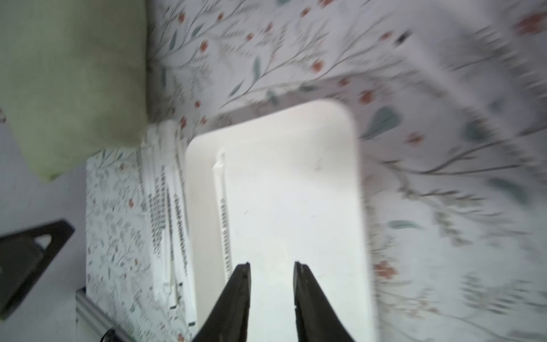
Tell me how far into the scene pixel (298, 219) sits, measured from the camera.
~19.7 centimeters

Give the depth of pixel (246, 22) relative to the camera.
~23.3 centimeters

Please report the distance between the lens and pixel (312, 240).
~19.0 centimeters

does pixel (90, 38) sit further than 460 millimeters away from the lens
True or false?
false

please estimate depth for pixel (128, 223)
~38.3 centimeters

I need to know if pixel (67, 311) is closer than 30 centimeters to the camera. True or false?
false

